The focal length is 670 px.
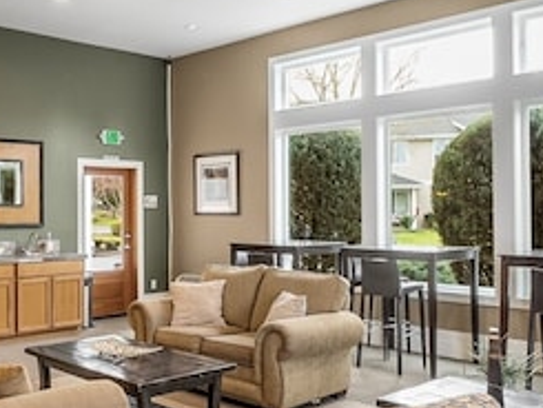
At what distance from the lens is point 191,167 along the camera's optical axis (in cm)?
899

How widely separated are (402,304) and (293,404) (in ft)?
7.04

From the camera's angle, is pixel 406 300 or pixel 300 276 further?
pixel 406 300

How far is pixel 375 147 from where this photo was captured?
24.3ft

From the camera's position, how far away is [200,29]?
7.90m

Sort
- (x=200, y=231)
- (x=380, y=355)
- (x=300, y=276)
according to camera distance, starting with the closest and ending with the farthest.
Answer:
(x=300, y=276) → (x=380, y=355) → (x=200, y=231)

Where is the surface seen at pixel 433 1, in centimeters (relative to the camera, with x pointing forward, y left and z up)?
(692, -152, 198)

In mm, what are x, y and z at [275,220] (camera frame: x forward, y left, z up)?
(8171, -9, -193)

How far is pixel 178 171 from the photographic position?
30.1 ft

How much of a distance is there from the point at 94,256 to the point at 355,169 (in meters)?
3.38

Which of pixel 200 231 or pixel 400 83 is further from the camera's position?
pixel 200 231

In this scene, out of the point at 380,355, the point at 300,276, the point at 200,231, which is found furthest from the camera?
the point at 200,231

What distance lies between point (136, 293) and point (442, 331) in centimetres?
389

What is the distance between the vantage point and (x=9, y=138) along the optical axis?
7.41 m

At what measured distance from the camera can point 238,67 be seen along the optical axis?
28.0ft

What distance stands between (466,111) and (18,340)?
5.09 metres

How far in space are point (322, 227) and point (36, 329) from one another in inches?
135

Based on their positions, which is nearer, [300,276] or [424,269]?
[300,276]

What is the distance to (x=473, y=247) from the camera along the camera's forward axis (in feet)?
21.8

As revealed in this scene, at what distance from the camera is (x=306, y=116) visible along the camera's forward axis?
312 inches

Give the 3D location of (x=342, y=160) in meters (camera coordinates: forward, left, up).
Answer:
(7.79, -0.74, 0.49)

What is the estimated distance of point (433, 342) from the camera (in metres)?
5.95

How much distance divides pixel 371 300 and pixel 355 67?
2.53 metres
